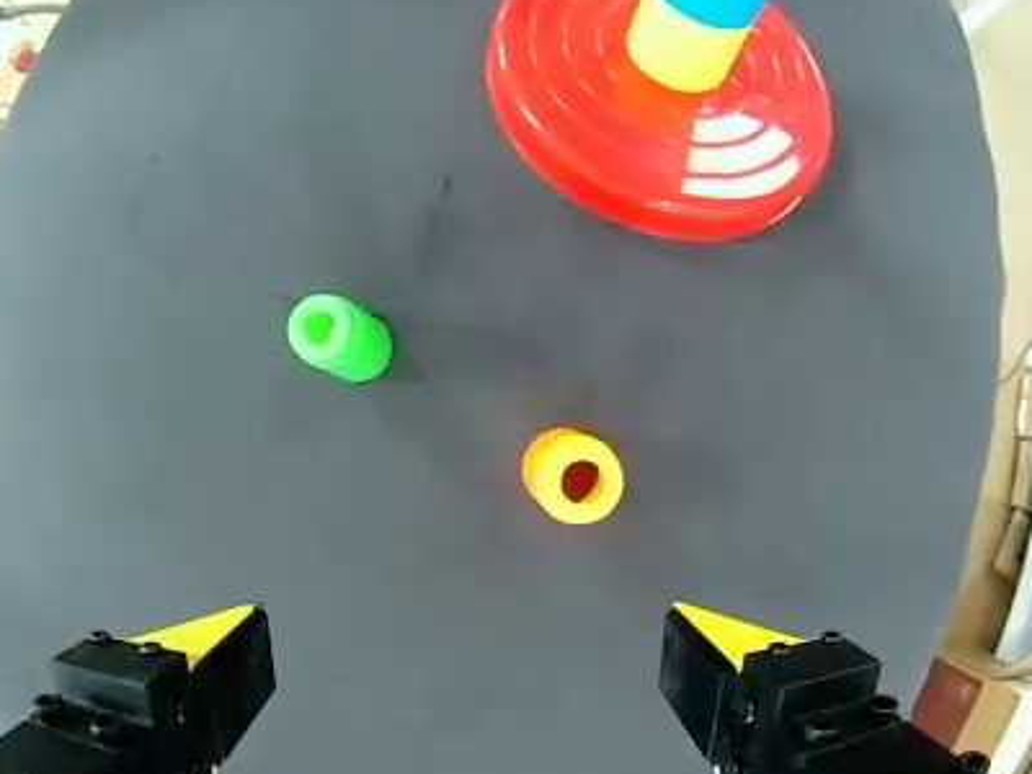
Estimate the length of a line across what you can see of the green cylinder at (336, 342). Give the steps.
True span ≈ 2.3 cm
Endpoints: (323, 371), (355, 306)
Apparent span = √((355 - 323)² + (371 - 306)²) = 72 px
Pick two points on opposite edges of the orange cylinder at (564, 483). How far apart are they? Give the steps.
True span ≈ 2.8 cm
Endpoints: (541, 507), (605, 443)
Apparent span = √((605 - 541)² + (507 - 443)²) = 91 px
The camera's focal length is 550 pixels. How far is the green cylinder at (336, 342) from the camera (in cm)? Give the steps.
Depth = focal length × true span / apparent span = 550 × 2.3 / 72 = 17.6 cm
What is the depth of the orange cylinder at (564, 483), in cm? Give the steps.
Depth = focal length × true span / apparent span = 550 × 2.8 / 91 = 16.9 cm
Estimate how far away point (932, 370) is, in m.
0.208
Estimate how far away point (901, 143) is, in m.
0.206
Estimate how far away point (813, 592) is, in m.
0.213
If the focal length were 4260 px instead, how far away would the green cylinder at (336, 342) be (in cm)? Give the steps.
Depth = focal length × true span / apparent span = 4260 × 2.3 / 72 = 136.1 cm
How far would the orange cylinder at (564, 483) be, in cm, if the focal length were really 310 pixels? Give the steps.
Depth = focal length × true span / apparent span = 310 × 2.8 / 91 = 9.5 cm
